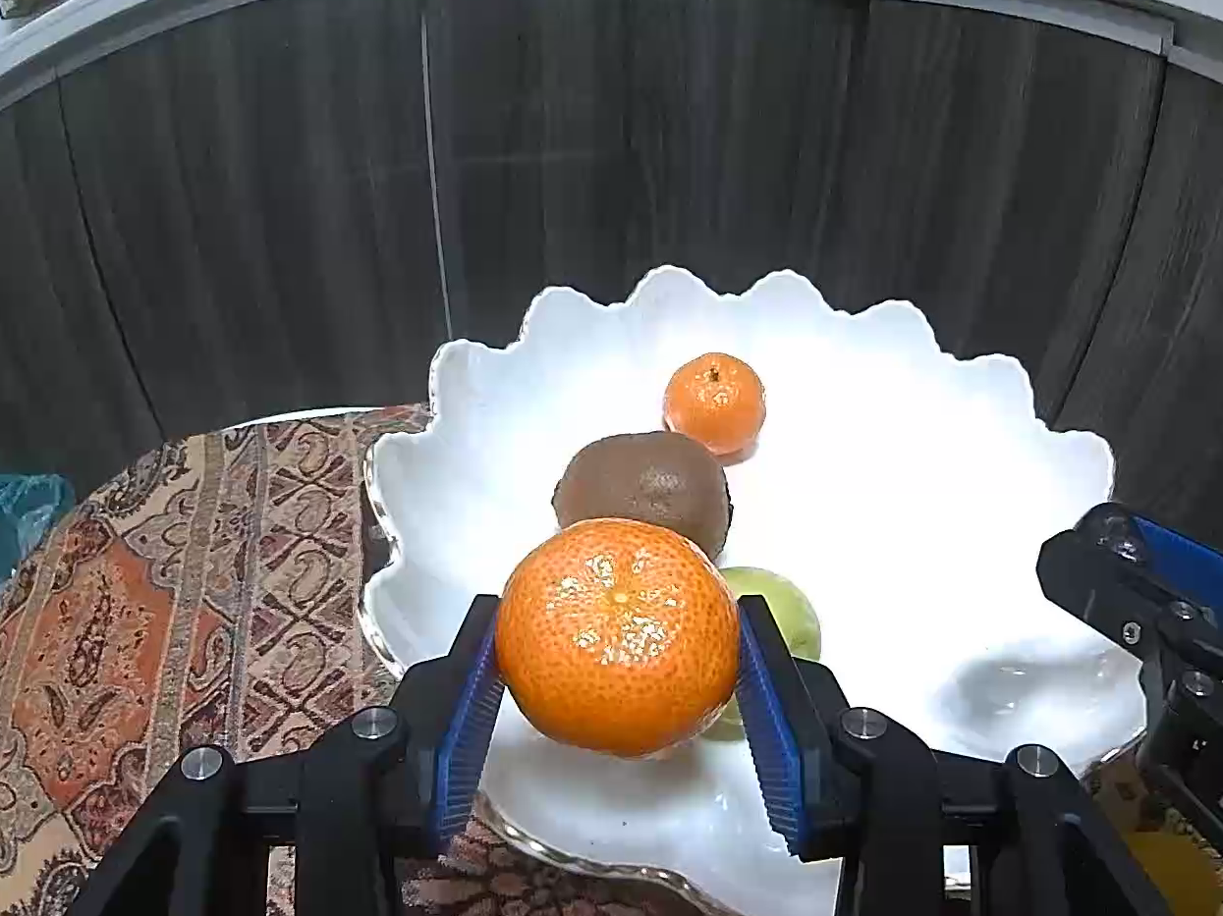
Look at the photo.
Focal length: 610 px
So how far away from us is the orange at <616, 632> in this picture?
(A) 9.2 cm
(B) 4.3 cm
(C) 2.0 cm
(A) 9.2 cm
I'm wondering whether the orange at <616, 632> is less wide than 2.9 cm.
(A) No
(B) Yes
(A) No
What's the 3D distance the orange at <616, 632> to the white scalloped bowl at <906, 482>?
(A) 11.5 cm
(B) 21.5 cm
(B) 21.5 cm
